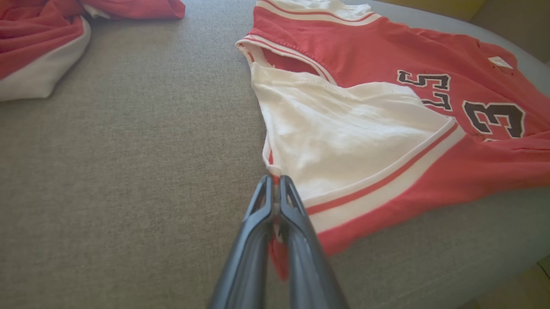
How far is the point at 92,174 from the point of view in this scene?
4.55 inches

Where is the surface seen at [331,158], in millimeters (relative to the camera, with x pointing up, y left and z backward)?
(-6, -33, -123)

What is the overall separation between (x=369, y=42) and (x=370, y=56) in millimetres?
26

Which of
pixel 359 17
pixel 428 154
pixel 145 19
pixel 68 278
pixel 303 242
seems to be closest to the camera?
pixel 303 242

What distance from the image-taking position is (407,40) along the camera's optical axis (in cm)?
24.4

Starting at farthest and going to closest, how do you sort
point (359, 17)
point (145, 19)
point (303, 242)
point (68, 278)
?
point (359, 17), point (145, 19), point (68, 278), point (303, 242)

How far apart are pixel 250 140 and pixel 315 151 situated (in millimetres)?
46

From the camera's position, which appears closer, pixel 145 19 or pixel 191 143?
pixel 191 143

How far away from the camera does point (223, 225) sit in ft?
0.383

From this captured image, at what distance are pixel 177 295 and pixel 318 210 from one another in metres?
0.081

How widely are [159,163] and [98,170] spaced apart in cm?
3.3

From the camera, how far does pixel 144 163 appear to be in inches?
4.88

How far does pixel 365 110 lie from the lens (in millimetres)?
156

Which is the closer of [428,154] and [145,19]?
[428,154]

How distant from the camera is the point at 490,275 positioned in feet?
0.499

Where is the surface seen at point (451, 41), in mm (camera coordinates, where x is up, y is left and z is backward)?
(138, -227, -258)

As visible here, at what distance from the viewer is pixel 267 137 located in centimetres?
13.1

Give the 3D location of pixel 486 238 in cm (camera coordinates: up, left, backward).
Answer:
(-7.1, -16.7, -15.6)

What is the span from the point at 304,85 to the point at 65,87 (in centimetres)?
17.1

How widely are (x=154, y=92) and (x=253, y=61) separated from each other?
82mm

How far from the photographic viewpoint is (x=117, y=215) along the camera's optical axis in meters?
0.108

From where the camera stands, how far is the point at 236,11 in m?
0.244

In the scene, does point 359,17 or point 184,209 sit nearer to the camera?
point 184,209
